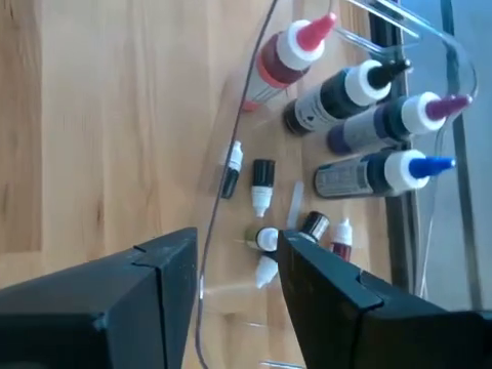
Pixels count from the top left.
| the white cap located at (403, 182) side-to-side offset from the jaws | 12.2 cm right. |
| the white cap located at (403, 182) forward offset from the fingertips along the approach axis | 11.8 cm. |
